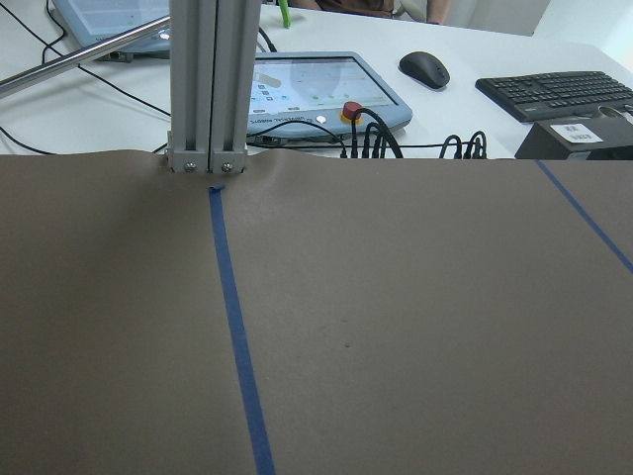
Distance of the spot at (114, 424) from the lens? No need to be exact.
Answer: Its depth is about 10 inches.
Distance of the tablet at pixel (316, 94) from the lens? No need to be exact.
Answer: Its depth is about 28 inches.
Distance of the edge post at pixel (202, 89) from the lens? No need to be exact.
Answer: Its depth is about 14 inches.
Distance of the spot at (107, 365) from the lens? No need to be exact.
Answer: Its depth is about 11 inches.
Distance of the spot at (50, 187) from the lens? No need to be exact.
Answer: Its depth is about 14 inches.
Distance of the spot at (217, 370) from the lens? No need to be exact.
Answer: Its depth is about 12 inches.
